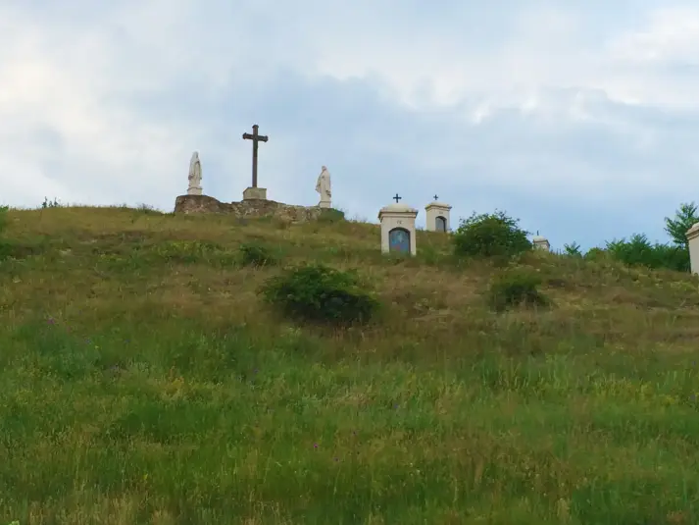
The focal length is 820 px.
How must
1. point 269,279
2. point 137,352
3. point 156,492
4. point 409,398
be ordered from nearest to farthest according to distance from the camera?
point 156,492, point 409,398, point 137,352, point 269,279

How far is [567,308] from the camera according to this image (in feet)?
49.2

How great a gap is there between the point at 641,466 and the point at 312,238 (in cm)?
1698

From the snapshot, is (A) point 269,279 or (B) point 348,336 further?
(A) point 269,279

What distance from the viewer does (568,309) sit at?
14.9 metres

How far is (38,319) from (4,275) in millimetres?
4247

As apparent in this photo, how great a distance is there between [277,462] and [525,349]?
6194 millimetres

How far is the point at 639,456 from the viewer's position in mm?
6685

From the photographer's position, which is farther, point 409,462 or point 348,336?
point 348,336

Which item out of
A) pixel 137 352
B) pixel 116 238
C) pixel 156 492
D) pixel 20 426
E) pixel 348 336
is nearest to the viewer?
pixel 156 492

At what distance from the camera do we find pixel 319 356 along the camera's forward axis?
424 inches

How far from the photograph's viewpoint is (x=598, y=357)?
36.2ft

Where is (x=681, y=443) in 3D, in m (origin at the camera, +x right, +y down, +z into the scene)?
(2.87, 1.56, 7.15)

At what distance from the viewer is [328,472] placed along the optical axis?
6006 mm

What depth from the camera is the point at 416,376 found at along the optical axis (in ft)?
31.4

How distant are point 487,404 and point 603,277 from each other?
11.8 m

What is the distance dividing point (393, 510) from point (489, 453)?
55.3 inches

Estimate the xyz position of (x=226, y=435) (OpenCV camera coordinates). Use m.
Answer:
(-1.05, 1.48, 6.96)

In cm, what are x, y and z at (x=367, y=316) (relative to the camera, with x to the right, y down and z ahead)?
(28, 88, 1327)

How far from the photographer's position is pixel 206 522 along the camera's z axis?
5.03m

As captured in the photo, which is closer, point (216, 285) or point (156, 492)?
point (156, 492)

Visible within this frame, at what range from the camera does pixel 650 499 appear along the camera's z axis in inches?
221

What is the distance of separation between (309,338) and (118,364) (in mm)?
2918
